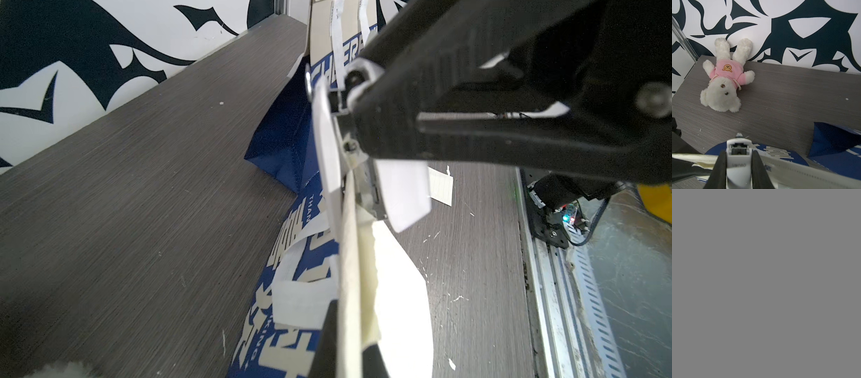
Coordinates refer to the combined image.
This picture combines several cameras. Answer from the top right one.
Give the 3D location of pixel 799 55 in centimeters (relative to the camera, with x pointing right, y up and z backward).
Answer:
(12.7, 15.0, -48.0)

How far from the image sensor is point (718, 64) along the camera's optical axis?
0.403 meters

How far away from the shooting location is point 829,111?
0.405 metres

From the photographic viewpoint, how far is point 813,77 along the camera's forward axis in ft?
1.550

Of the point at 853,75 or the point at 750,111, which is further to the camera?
the point at 853,75

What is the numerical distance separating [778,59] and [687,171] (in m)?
0.492

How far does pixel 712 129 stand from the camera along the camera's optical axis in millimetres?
371

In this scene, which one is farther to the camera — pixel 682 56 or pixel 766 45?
pixel 682 56

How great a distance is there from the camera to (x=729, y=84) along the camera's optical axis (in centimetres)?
35.6

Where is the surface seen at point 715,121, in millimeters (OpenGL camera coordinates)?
(-205, -101, -387)

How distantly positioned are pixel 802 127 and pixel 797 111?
0.051 m

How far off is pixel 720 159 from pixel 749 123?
315 mm

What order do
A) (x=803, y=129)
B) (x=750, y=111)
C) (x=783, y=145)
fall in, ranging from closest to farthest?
(x=783, y=145) < (x=803, y=129) < (x=750, y=111)

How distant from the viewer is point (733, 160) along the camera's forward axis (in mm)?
74

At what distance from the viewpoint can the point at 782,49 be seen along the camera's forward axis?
473mm

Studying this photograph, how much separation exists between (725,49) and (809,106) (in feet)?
1.300

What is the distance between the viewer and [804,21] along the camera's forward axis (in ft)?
1.256
